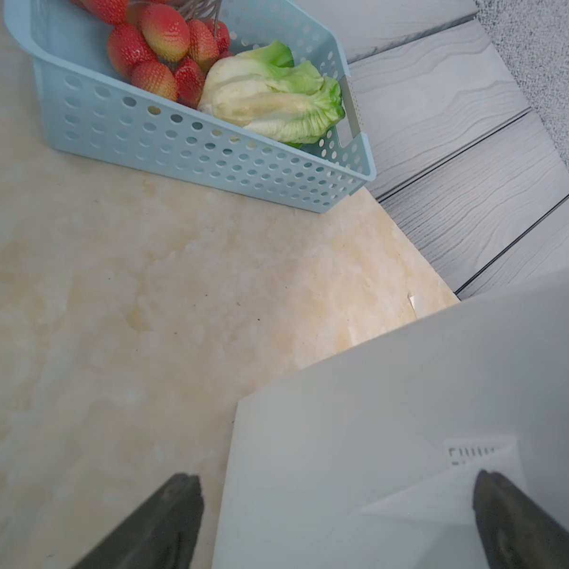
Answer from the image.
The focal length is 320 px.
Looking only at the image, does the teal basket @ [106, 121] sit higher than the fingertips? Yes.
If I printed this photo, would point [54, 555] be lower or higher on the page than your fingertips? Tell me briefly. Point [54, 555] is lower in the photo.
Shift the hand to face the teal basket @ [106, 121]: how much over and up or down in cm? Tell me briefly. Shift 14.3 centimeters left and 9.1 centimeters up.
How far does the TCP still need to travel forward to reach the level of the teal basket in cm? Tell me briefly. Around 17.1 centimeters to go.
